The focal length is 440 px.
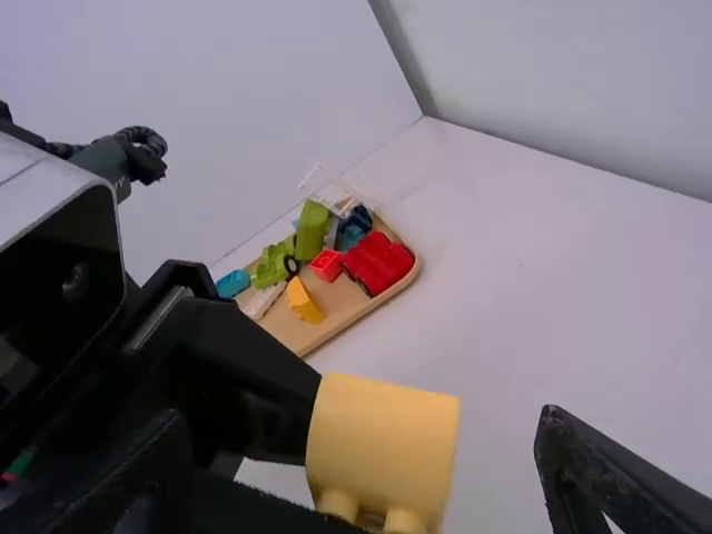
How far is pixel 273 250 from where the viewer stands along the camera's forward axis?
617 millimetres

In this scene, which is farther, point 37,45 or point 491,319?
point 37,45

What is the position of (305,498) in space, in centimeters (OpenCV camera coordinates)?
(-3.9, 17.1, 32.7)

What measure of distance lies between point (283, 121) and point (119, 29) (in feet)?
0.831

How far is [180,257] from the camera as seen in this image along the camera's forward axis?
74.6cm

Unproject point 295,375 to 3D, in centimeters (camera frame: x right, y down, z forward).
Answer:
(-1.7, 2.8, 11.9)

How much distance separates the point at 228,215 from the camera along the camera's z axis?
74.6 centimetres

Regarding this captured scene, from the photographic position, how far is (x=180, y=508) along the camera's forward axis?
91 millimetres

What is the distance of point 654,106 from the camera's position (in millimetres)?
363

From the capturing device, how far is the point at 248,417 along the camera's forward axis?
0.388 feet

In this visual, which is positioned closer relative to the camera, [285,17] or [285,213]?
[285,17]

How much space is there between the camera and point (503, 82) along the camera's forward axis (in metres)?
0.549

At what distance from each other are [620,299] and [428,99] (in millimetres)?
604

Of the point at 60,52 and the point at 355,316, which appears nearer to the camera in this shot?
the point at 355,316

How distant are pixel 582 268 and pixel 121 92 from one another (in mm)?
639

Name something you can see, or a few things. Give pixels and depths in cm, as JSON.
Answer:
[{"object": "rounded yellow block", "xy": [384, 439], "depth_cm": 9.5}]

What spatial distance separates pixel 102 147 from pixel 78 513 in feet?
0.236

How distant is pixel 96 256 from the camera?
0.301 feet
